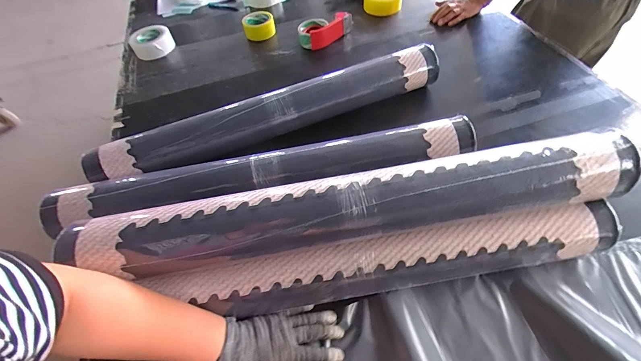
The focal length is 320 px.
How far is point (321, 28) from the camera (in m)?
0.917
